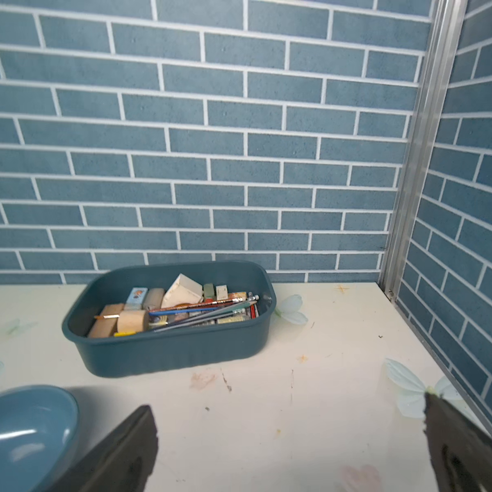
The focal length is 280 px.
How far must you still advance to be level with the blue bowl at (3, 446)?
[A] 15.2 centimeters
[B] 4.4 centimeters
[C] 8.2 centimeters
C

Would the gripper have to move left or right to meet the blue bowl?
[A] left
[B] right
A

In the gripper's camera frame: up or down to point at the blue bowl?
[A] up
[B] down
B

